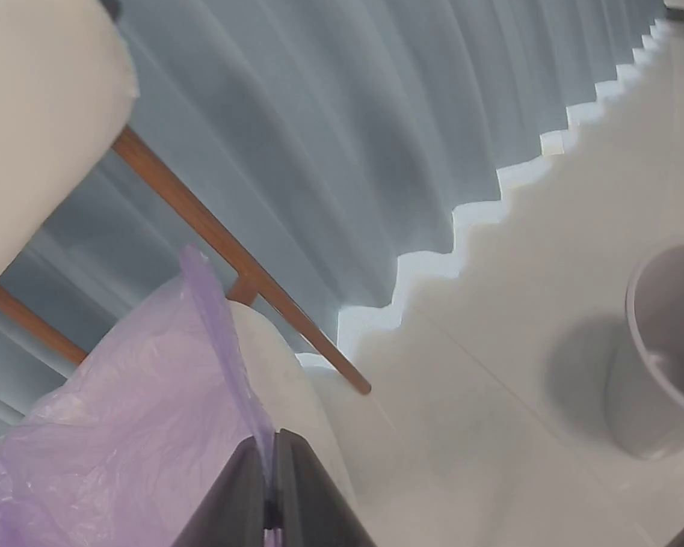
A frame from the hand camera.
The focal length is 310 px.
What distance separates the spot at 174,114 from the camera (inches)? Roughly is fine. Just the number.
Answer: 15
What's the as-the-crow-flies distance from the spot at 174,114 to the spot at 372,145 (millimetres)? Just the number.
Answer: 371
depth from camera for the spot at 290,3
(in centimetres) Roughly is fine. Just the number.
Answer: 41
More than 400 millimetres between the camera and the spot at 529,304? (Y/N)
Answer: Y
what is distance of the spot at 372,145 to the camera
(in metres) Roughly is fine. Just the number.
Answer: 0.60
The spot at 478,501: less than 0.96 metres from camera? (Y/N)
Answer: Y
